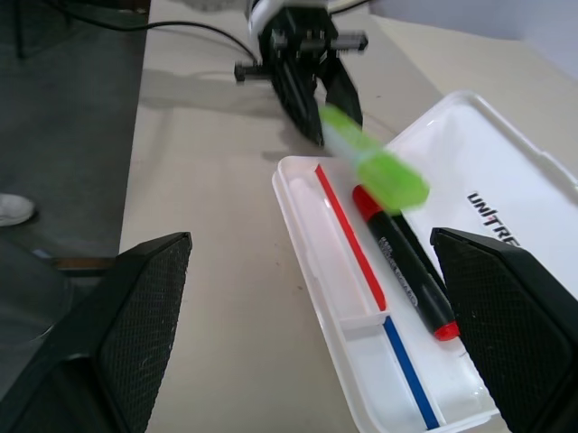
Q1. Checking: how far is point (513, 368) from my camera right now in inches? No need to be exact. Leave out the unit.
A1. 3

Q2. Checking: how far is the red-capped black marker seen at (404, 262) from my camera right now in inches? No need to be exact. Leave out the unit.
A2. 10

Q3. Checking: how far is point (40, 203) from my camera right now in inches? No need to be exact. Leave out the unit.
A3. 40

